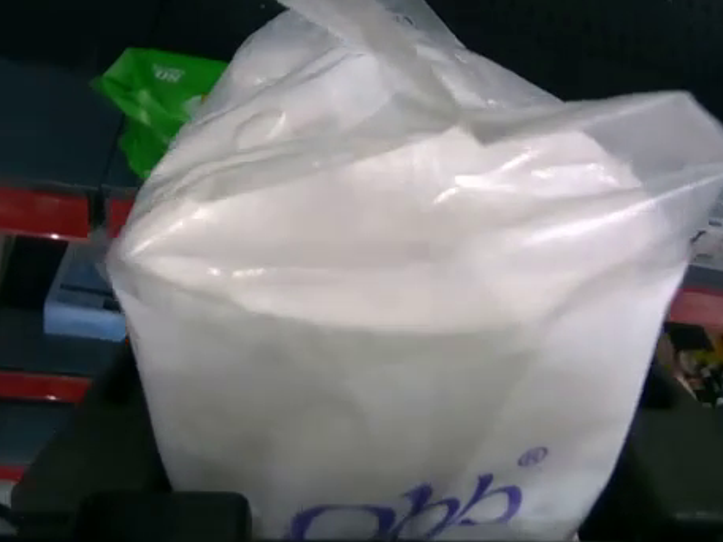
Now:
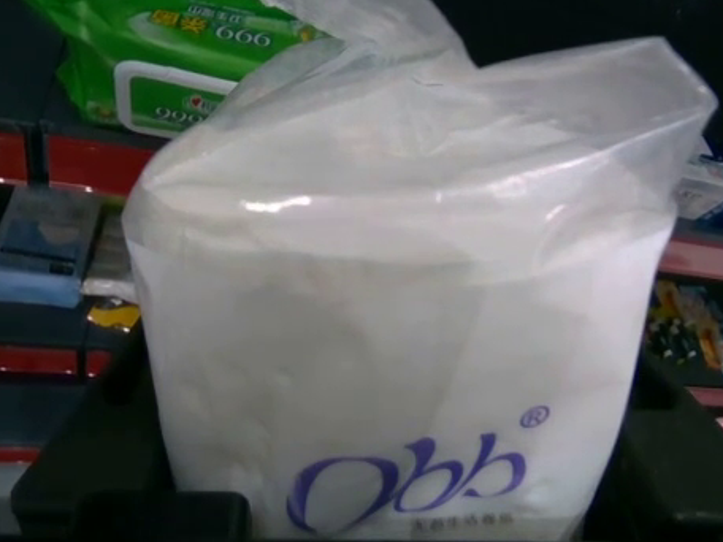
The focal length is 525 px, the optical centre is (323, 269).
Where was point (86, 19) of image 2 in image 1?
[146, 105]
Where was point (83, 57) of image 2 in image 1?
[142, 135]
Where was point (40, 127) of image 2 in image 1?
[102, 191]
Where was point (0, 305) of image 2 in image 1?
[57, 338]
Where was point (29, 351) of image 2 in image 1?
[82, 382]
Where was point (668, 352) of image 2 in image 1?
[721, 400]
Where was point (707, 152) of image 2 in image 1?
out of view
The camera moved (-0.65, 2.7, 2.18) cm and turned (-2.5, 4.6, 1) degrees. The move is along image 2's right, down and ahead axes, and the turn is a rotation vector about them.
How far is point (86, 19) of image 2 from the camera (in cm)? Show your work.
Match in image 1: (146, 105)
Lens distortion: small
With the camera's turn undone = (146, 105) rotated by (2.5, -4.6, -1) degrees = (91, 77)
Disparity in y = 77 − 19 = 58 px
Pixels from centre = 77 − 269 = -192 px
Depth = (focal length × move down − pixels from centre × move ahead) ÷ disparity = (525 × 2.7 − (-192) × 2.18) ÷ 58 = (1417.5 − (-418.56)) ÷ 58 = 1836.06 ÷ 58 = 31.7 cm
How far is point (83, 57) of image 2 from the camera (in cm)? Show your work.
Match in image 1: (142, 135)
Lens distortion: small
With the camera's turn undone = (142, 135) rotated by (2.5, -4.6, -1) degrees = (88, 109)
Disparity in y = 109 − 57 = 52 px
Pixels from centre = 109 − 269 = -160 px
Depth = (focal length × move down − pixels from centre × move ahead) ÷ disparity = (525 × 2.7 − (-160) × 2.18) ÷ 52 = (1417.5 − (-348.8)) ÷ 52 = 1766.3 ÷ 52 = 34.0 cm
